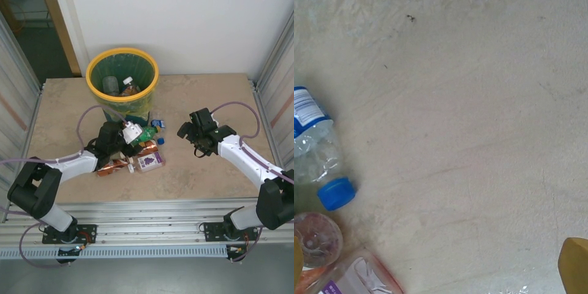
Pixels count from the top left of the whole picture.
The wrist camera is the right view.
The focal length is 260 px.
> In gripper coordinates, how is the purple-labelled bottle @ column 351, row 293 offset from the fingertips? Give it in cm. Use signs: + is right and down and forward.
[-6.5, 12.5, 7.0]
